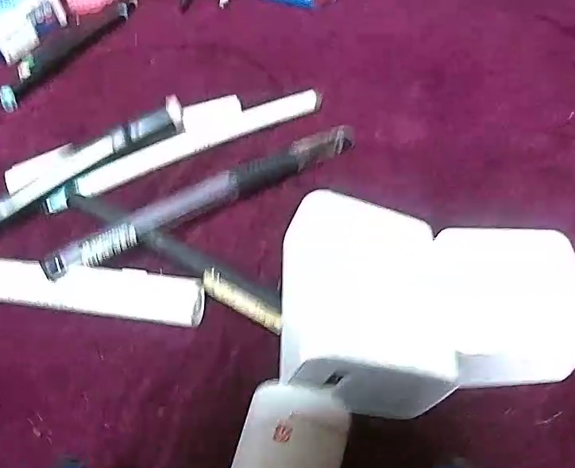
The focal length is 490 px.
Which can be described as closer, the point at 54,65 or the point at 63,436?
the point at 63,436

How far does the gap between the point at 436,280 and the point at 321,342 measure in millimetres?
44

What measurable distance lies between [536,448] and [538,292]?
48mm

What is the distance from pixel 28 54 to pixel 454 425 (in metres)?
0.442

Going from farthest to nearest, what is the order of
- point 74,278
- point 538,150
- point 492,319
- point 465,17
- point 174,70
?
point 465,17, point 174,70, point 538,150, point 74,278, point 492,319

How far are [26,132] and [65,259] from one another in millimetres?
159

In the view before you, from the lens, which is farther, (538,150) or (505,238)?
(538,150)

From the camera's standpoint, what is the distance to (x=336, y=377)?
0.119 meters

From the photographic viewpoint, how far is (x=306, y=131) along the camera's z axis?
0.239 meters

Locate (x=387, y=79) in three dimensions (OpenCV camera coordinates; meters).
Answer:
(0.058, -0.092, 0.273)

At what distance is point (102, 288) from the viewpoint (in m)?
0.166

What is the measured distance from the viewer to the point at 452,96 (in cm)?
25.8

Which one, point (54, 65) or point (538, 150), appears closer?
point (538, 150)

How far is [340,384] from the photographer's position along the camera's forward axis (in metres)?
0.121

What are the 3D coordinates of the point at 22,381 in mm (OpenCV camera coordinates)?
(-97, 51, 154)

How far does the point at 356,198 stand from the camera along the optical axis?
20.3 centimetres

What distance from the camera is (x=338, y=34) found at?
1.060ft

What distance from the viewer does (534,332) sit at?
12.7 centimetres

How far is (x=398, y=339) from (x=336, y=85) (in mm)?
186

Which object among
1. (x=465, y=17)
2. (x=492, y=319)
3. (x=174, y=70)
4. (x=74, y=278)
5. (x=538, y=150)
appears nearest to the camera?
(x=492, y=319)

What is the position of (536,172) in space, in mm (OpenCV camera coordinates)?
(117, -33, 210)

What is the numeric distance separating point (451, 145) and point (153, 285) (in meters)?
0.153

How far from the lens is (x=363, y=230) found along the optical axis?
0.474 ft
